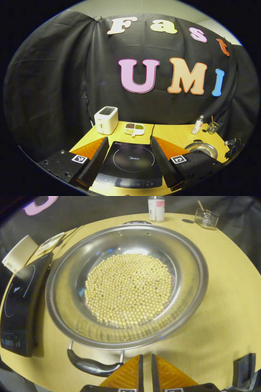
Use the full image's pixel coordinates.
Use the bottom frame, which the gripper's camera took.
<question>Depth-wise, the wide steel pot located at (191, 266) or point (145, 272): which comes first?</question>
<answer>the wide steel pot located at (191, 266)</answer>
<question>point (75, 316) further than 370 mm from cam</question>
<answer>no</answer>
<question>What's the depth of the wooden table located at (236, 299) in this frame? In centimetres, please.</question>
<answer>about 17.5 cm</answer>
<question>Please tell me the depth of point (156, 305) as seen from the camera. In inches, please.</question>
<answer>about 7.6 in</answer>
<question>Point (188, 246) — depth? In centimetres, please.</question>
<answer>about 18.0 cm</answer>
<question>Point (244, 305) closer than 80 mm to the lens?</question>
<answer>no</answer>
